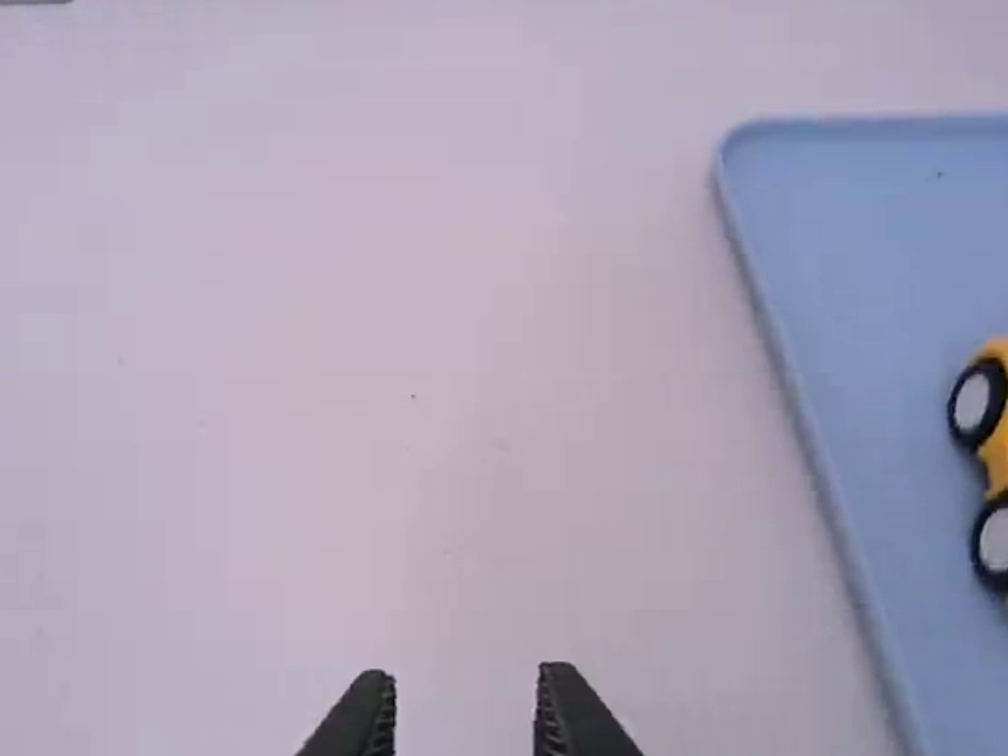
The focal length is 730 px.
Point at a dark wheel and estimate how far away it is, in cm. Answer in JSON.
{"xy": [979, 390], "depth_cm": 22.5}
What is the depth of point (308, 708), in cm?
19.4
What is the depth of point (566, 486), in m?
0.23
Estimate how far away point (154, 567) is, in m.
0.22
